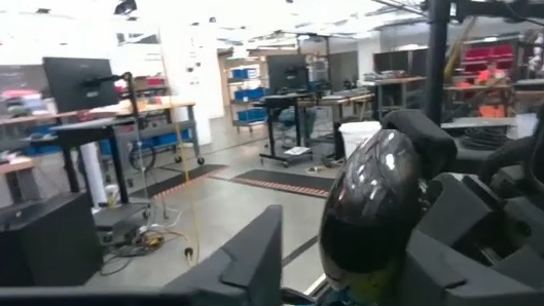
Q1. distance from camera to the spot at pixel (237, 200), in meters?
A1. approx. 3.48 m

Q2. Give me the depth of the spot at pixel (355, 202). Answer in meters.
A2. approx. 0.07 m

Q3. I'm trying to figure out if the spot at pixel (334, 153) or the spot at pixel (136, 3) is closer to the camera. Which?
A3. the spot at pixel (334, 153)

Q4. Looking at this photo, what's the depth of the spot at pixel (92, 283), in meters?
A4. approx. 2.23 m

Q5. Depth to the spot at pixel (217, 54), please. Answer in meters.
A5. approx. 6.17 m

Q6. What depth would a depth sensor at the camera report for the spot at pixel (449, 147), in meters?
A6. approx. 0.17 m

